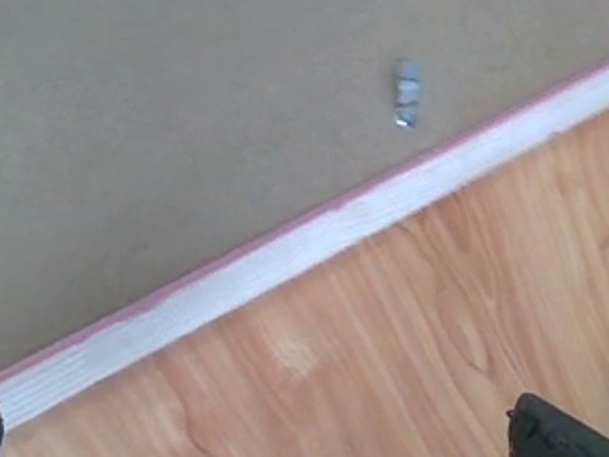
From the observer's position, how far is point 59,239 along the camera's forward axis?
0.850ft

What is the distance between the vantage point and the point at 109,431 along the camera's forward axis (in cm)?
27.5

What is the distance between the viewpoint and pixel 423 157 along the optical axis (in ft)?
1.05

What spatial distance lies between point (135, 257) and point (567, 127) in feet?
0.60

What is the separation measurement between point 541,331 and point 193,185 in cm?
17.0

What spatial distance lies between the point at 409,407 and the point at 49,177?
0.16 m

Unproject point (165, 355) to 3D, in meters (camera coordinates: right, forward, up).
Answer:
(-0.046, 0.282, -0.042)

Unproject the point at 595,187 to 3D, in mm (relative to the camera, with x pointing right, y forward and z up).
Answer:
(123, 369, 17)

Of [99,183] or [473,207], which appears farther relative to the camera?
[473,207]

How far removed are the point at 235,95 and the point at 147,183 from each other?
4.1 centimetres

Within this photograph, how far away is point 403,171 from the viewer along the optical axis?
31.3cm

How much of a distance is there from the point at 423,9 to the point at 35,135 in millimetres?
145

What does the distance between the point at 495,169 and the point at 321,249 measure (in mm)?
87

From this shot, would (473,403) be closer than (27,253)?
No

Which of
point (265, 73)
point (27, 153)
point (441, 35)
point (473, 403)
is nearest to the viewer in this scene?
point (27, 153)

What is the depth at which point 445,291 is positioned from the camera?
13.22 inches

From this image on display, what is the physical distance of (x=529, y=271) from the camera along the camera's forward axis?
14.00 inches

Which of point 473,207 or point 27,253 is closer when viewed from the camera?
point 27,253

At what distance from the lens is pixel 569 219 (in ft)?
1.19

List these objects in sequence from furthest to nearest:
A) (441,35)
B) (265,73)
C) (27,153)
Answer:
(441,35) → (265,73) → (27,153)

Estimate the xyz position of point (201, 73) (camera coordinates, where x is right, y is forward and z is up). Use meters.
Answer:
(-0.033, 0.276, 0.048)

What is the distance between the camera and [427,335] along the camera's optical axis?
334 mm

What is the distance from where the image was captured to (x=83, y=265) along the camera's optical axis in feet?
0.87
